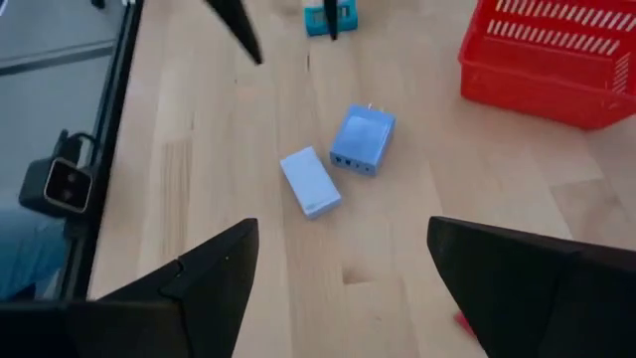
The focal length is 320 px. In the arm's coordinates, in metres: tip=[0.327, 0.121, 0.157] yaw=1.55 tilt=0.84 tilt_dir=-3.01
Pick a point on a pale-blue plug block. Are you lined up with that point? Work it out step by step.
Pale-blue plug block: at (314, 189)
Spot straight below the gripper: (364, 294)
Offset right in the picture ≈ -0.039 m
Offset up in the picture ≈ 0.089 m
Picture right, in the arm's axes = (cos(yaw), sin(yaw)) = (cos(1.55), sin(1.55)) = (0.021, 1.000)
Picture up, in the arm's axes = (-sin(yaw), cos(yaw)) = (-1.000, 0.021)
Move = offset right × picture right + offset up × picture up = -0.039 × (0.021, 1.000) + 0.089 × (-1.000, 0.021) = (-0.090, -0.037) m
Target = tip + move = (0.327, 0.121) + (-0.090, -0.037) = (0.237, 0.084) m
Distance to move = √((-0.090)² + (-0.037)²) = 0.097 m
Lined up (within 0.02 m)? 0.097 ≥ 0.02, so no
